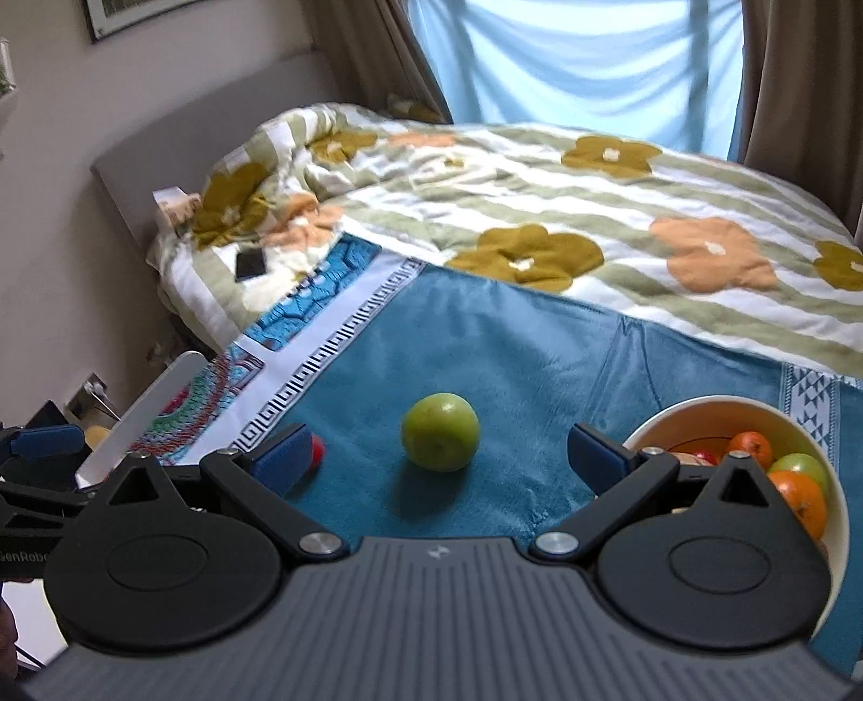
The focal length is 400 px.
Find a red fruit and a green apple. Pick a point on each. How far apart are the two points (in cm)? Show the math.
Red fruit: at (750, 441), depth ≈ 20.3 cm
Green apple: at (442, 427), depth ≈ 25.4 cm
Difference in the image plane ≈ 20.9 cm
Depth difference = 25.4 − 20.3 = 5.1 cm
Total distance = √(difference in the image plane² + depth difference²) = √(20.9² + 5.1²) = 21.5 cm
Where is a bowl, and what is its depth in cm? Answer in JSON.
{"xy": [702, 422], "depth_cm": 23.7}
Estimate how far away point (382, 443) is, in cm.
30.1
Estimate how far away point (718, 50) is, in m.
0.850
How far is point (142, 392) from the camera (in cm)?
116.6
